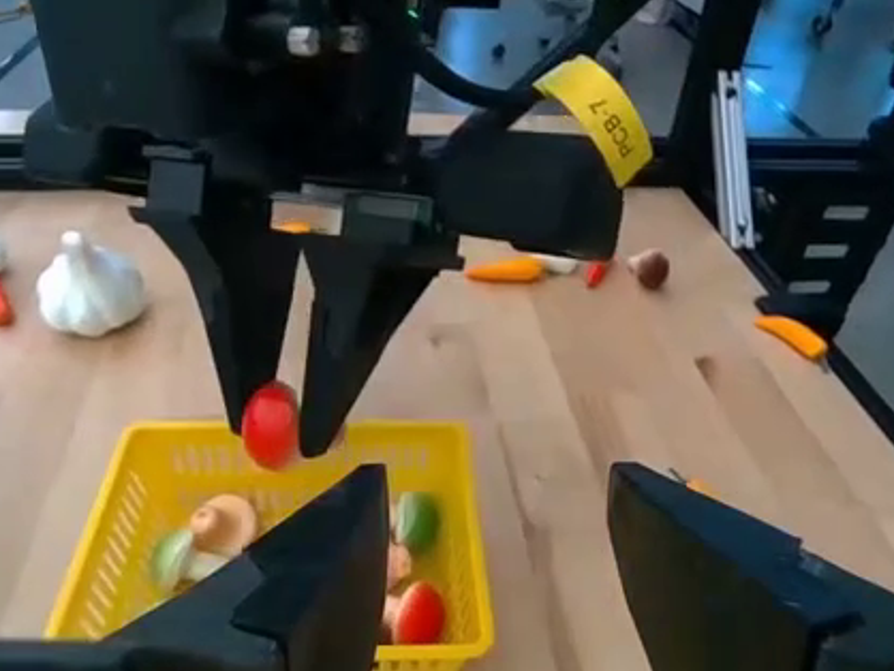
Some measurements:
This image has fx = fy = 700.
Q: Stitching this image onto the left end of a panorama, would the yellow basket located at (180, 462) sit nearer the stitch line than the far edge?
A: no
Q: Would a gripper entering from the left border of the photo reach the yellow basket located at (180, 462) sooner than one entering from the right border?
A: yes
